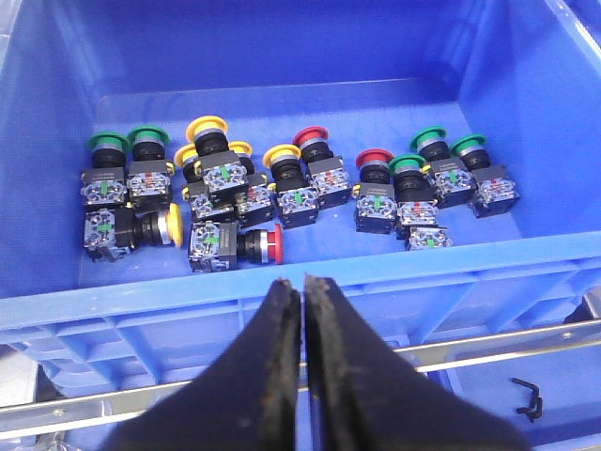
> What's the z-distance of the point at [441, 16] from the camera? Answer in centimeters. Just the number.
48.2
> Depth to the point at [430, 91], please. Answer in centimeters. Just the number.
54.0
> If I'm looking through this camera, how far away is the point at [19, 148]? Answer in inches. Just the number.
11.8
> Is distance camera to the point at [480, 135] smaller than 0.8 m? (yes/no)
yes
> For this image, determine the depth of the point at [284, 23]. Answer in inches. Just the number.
18.0
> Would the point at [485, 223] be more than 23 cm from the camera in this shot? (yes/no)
yes
